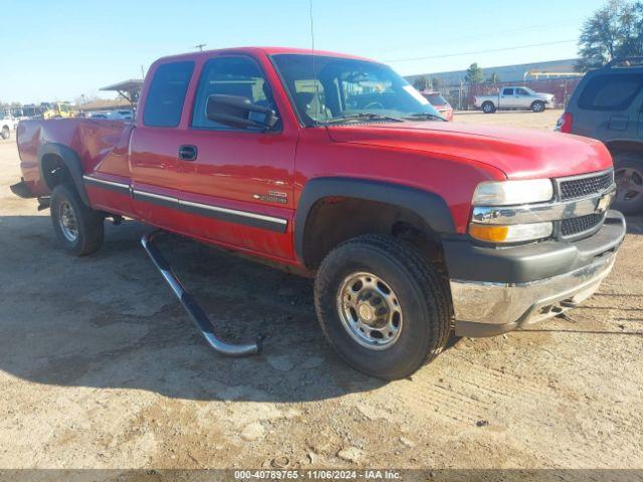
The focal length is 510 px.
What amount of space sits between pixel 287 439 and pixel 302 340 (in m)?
1.08

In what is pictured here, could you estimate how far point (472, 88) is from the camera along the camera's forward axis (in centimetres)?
4753

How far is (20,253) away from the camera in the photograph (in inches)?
238

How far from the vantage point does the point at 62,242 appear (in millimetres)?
5977

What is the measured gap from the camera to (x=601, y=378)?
3.04 metres

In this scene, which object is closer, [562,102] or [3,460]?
[3,460]

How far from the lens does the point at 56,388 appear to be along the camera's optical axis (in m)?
3.10

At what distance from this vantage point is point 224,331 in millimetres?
3789

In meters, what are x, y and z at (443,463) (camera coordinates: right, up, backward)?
(0.57, -1.04, -2.39)

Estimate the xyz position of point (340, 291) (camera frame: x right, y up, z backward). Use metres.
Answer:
(0.12, -0.31, -3.16)

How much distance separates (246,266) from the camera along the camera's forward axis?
17.4ft

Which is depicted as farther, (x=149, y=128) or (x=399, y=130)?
(x=149, y=128)

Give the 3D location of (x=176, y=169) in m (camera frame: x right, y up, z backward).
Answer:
(-1.16, 0.58, -4.09)

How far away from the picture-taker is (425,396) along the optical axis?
9.63 ft

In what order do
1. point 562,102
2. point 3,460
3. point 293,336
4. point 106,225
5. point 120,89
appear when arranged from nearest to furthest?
point 3,460
point 293,336
point 106,225
point 120,89
point 562,102

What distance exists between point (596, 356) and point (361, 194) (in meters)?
1.90

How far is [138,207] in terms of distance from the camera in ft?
15.3

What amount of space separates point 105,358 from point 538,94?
126 ft

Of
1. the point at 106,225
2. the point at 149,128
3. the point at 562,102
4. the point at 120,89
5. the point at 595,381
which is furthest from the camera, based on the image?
the point at 562,102

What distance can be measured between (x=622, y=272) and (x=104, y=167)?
5092 millimetres

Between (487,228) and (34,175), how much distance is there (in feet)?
18.3

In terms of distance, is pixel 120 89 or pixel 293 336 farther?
pixel 120 89

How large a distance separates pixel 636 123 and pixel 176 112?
18.5 feet
